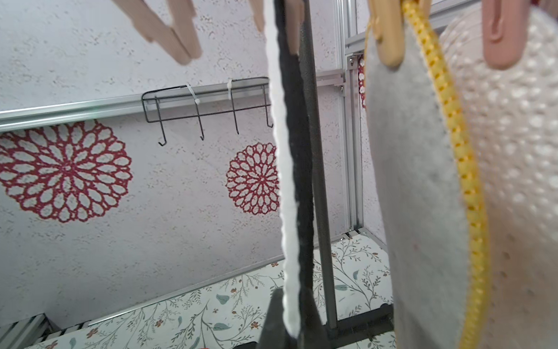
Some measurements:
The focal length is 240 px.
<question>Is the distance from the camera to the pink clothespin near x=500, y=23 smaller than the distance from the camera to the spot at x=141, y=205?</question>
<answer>Yes.</answer>
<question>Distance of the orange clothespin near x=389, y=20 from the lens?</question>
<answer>8.3cm.</answer>
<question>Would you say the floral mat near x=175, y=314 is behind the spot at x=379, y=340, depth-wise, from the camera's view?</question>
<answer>Yes.</answer>
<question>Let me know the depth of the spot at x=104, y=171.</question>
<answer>50.0cm.</answer>
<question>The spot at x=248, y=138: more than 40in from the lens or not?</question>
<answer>No.</answer>
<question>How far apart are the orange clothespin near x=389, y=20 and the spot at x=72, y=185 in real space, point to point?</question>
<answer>60.7cm.</answer>
